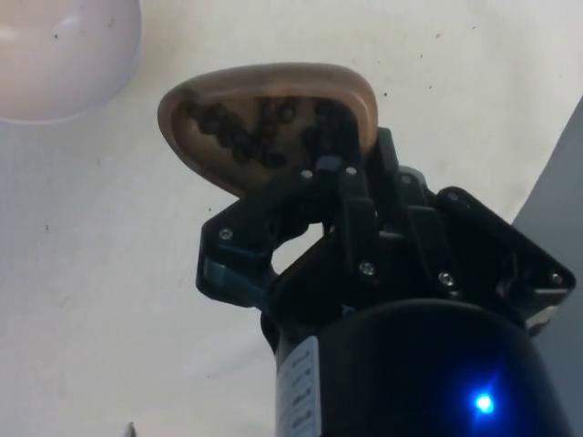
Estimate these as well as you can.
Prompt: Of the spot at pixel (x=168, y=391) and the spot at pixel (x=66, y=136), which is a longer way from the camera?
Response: spot at pixel (x=168, y=391)

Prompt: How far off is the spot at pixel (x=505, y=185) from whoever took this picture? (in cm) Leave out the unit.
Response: 61.2

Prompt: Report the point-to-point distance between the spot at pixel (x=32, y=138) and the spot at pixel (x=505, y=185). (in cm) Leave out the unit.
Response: 47.1

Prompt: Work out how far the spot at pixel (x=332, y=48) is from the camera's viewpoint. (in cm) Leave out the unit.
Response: 42.6

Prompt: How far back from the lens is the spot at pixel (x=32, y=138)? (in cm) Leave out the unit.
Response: 38.4

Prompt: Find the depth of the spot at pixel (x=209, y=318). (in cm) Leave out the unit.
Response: 57.2

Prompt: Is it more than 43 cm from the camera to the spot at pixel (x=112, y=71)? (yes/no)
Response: No

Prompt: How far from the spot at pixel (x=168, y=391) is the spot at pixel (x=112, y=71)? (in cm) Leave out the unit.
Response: 40.9

